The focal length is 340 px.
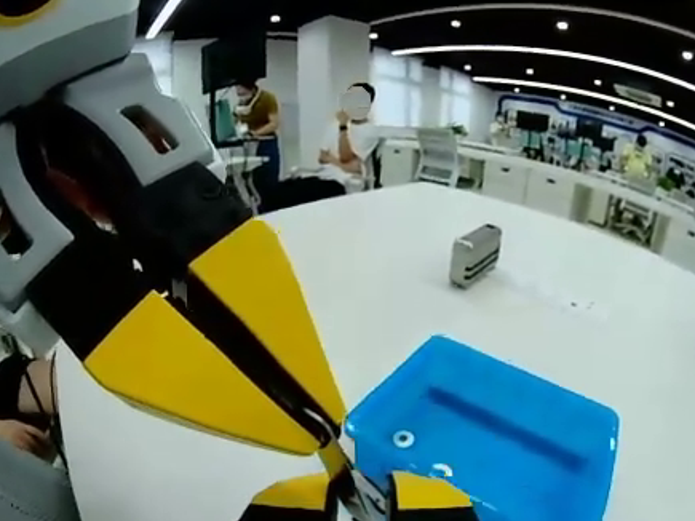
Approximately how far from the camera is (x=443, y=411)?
0.247 m

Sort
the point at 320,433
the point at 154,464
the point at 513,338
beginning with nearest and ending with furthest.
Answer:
1. the point at 320,433
2. the point at 154,464
3. the point at 513,338

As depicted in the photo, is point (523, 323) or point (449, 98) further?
point (449, 98)

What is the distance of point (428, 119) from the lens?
5.233 m

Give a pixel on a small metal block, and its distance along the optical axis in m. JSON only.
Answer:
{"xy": [475, 254], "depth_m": 0.438}

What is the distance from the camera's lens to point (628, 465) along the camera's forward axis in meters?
0.164

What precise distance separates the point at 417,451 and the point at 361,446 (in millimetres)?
59

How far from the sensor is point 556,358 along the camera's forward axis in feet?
0.991

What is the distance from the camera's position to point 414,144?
2959 mm

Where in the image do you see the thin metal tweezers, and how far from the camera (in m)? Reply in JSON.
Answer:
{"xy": [352, 489], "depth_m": 0.080}

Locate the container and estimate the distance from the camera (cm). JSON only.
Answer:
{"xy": [521, 437], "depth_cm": 21.3}

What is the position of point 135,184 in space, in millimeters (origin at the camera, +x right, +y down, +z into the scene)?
(-49, -19, 66)

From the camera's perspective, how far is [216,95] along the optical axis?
1.707m

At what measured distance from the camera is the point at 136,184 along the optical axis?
6.6 centimetres

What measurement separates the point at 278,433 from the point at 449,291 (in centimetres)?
41.2

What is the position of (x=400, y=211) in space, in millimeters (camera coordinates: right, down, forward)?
(125, -118, 799)

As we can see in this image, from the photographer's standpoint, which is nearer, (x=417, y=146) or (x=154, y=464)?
(x=154, y=464)

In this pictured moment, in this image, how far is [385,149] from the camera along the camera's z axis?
317.1 centimetres

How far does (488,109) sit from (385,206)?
601.6 cm

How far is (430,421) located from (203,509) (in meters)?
0.186
